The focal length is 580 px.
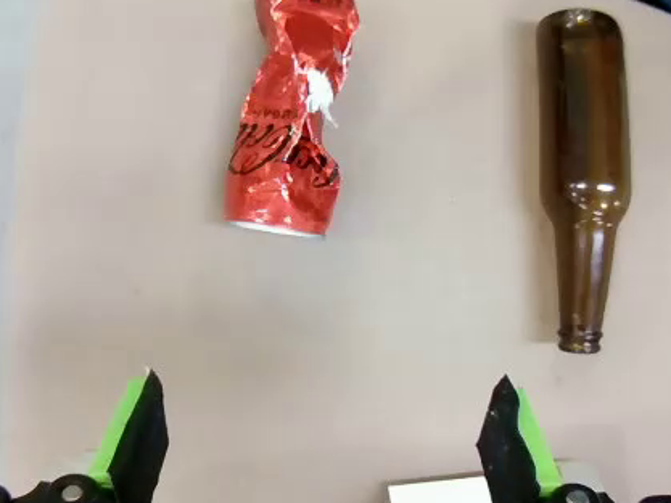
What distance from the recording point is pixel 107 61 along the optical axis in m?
0.30

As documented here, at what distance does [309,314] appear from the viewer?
315 mm

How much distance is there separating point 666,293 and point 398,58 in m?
0.24

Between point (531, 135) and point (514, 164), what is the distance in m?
0.02

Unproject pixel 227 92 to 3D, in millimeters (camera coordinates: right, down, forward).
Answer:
(-58, -87, 307)

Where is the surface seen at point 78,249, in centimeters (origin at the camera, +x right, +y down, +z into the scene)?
(-13.8, -0.1, 29.4)

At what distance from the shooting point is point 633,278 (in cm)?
35.0

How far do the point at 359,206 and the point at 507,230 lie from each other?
0.09 m

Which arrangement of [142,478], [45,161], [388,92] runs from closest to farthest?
1. [142,478]
2. [45,161]
3. [388,92]

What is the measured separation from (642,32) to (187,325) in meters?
0.36

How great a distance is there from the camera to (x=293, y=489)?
0.31 metres

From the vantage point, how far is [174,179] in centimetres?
30.3

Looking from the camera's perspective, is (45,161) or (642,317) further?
(642,317)

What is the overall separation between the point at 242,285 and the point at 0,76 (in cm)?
107.7

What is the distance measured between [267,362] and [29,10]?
3.759ft

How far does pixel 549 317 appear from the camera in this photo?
0.34 metres

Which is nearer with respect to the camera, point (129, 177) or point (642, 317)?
point (129, 177)

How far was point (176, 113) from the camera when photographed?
0.30m

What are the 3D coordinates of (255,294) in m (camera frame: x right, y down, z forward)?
(-0.043, 0.023, 0.310)

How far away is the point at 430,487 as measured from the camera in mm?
316

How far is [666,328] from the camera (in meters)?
0.36

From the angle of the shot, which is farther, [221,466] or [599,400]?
[599,400]

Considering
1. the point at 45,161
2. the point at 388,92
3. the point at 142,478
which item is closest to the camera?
the point at 142,478
